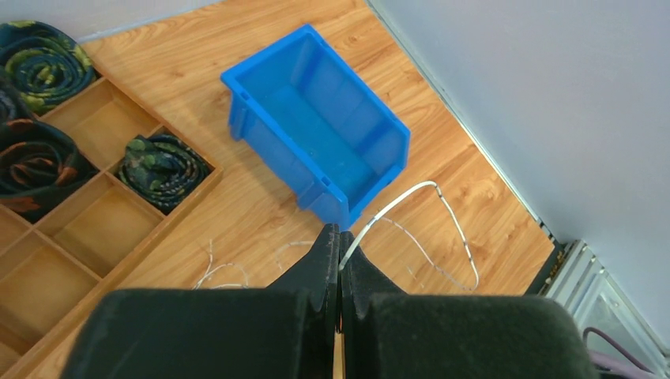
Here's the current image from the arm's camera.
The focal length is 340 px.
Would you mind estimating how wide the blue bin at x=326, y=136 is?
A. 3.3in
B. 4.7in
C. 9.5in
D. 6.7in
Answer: C
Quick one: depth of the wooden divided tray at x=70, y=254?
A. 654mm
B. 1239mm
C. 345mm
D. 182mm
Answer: C
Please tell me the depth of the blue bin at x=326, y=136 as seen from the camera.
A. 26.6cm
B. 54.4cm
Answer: B
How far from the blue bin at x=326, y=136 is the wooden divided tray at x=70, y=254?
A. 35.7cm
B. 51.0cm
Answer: A
